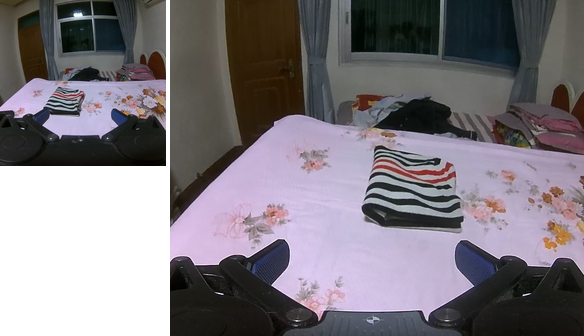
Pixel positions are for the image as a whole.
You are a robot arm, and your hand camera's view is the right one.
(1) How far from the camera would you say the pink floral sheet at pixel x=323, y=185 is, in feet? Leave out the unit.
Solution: 2.1
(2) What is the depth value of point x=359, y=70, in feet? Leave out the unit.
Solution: 7.0
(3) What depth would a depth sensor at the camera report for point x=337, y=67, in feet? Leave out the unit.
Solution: 7.1
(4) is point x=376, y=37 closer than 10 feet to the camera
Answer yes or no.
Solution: Yes
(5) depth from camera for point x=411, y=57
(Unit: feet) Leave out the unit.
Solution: 6.8
